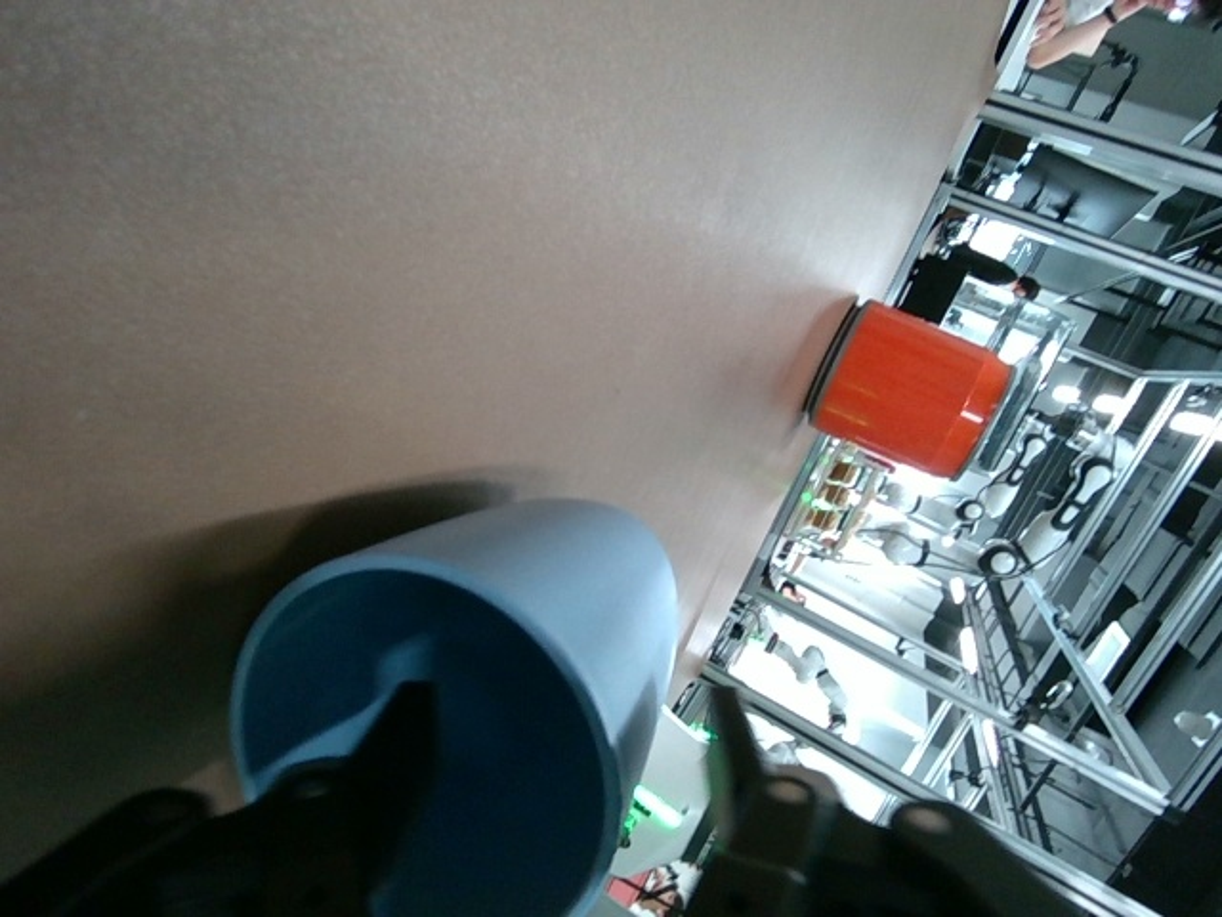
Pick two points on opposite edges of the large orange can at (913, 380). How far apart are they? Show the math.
True size ≈ 17.3 cm
Endpoints: (879, 455), (938, 326)
Size in pixels = √((938 - 879)² + (455 - 326)²) = 142 px
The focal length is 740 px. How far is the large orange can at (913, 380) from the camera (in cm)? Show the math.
Distance = focal length × true size / size in pixels = 740 × 17.3 / 142 = 90.2 cm
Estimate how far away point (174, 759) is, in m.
0.137
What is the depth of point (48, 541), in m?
0.095
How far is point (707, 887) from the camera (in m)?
0.086
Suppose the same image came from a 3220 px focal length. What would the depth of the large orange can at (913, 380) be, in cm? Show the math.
Distance = focal length × true size / size in pixels = 3220 × 17.3 / 142 = 392.3 cm
